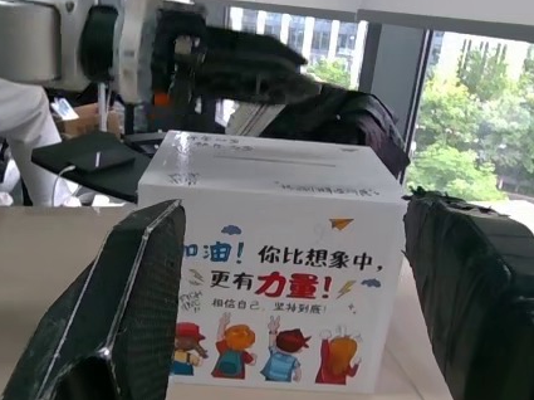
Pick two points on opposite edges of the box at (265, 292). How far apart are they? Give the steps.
Physical span ≈ 17.5 cm
Opposite edges: (258, 386), (277, 140)
Apparent span = √((277 - 258)² + (386 - 140)²) = 247 px
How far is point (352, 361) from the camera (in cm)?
31.7
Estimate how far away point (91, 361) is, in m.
0.060
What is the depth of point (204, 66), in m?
0.317
